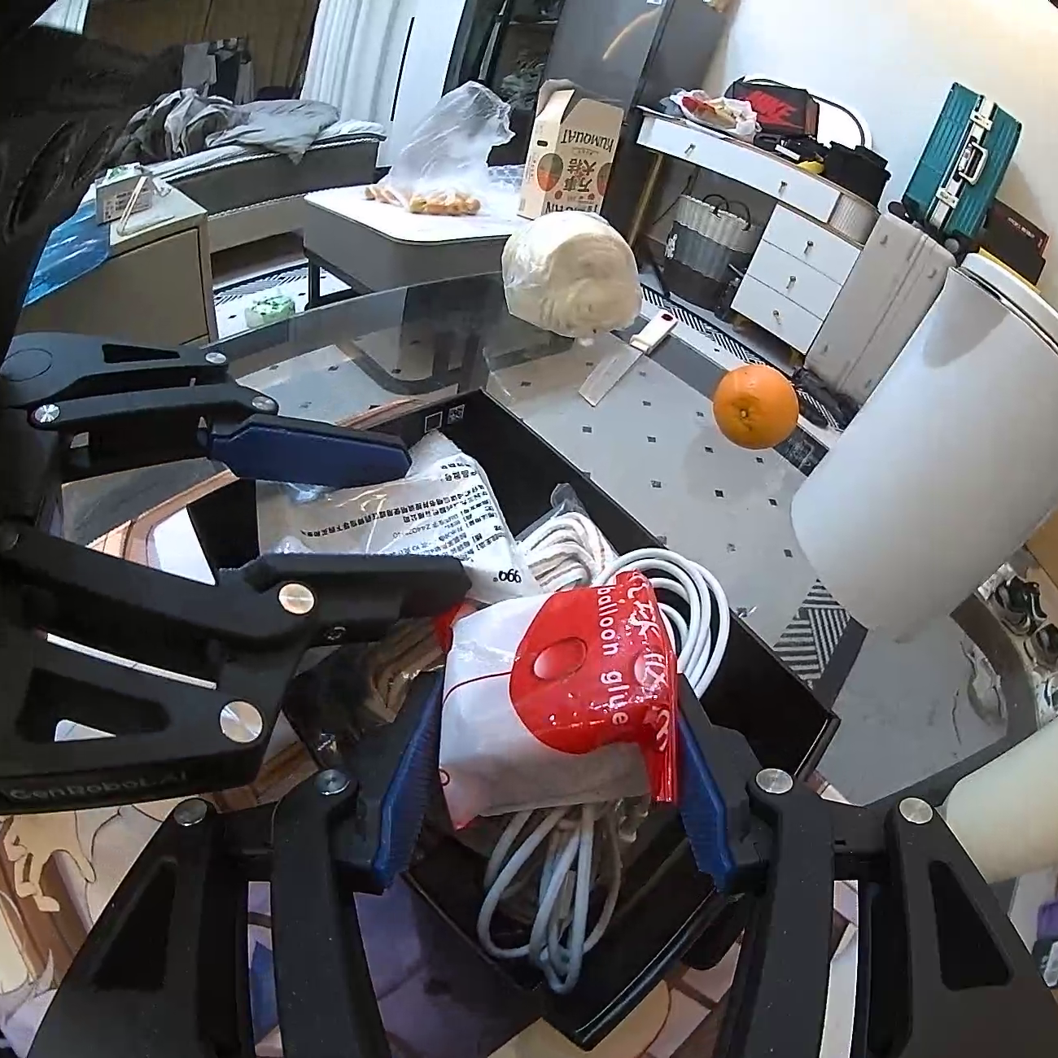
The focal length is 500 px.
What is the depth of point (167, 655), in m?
0.067
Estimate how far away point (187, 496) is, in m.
0.203
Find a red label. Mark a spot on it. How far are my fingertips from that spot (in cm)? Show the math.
Where the fingertips would meet: at (558, 701), depth ≈ 12.9 cm
Red label: at (595, 677), depth ≈ 9.6 cm
Ahead = object depth − fingertip depth = 9.6 − 12.9 = -3.3 cm
Right of the fingertips ≈ 0.7 cm
Down from the fingertips ≈ -1.4 cm
Distance = √(ahead² + right² + down²) = √((-3.3)² + 0.7² + (-1.4)²) = 3.7 cm
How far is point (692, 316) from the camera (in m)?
1.770
